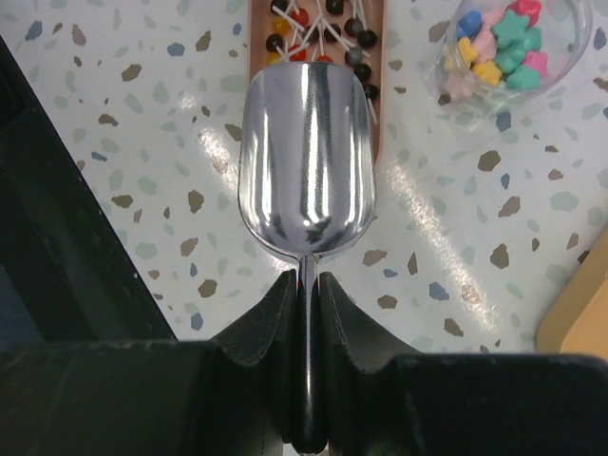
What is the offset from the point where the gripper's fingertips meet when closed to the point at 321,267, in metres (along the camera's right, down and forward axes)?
(0.010, 0.011, 0.169)

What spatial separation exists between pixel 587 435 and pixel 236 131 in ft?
1.054

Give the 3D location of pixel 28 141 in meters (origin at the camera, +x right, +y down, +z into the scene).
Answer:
(-0.261, -0.086, 0.340)

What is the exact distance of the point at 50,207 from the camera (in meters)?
0.340

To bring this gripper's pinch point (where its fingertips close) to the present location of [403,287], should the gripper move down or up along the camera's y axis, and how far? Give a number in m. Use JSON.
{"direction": "down", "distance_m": 0.026}

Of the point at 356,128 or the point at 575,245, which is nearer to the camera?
the point at 356,128

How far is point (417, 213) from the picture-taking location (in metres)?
0.306

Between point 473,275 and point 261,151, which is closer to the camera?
point 261,151

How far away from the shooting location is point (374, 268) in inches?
12.30

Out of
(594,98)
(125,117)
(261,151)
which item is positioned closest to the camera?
(261,151)

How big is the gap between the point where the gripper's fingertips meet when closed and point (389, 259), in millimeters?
174

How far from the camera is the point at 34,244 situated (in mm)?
343

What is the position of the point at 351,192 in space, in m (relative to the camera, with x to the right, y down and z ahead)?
(0.014, -0.014, 0.131)

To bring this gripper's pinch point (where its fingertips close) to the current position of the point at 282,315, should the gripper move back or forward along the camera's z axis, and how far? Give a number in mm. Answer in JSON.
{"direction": "back", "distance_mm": 54}

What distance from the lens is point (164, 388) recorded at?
0.105 ft

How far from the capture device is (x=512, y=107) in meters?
0.288

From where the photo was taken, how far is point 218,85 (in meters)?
0.320

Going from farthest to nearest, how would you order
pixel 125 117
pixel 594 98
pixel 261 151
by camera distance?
pixel 125 117 > pixel 594 98 > pixel 261 151

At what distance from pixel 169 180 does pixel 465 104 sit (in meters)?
0.257

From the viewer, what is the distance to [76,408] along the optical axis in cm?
3.1

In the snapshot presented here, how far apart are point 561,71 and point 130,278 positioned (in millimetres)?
374

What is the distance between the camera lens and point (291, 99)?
0.432 ft

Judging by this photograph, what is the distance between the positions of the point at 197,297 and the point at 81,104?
0.674 feet

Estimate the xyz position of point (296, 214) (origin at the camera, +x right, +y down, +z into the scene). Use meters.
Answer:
(-0.005, -0.007, 0.126)

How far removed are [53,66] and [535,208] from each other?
0.436 metres

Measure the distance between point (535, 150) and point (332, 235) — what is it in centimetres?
24.6

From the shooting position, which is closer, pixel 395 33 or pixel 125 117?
pixel 395 33
